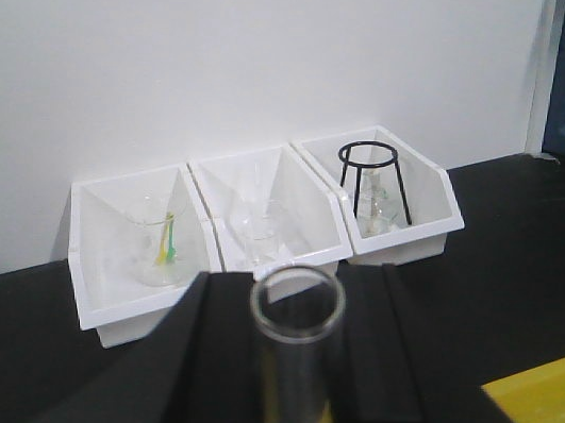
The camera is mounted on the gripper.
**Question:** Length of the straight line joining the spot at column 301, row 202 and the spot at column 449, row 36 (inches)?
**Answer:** 14.0in

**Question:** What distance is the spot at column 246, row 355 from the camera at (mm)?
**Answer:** 89mm

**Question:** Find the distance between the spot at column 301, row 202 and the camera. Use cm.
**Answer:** 73.6cm

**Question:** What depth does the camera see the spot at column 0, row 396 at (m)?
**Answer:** 0.562m

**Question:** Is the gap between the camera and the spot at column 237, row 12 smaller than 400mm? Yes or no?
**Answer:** no

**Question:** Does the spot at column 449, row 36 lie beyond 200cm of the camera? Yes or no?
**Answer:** no

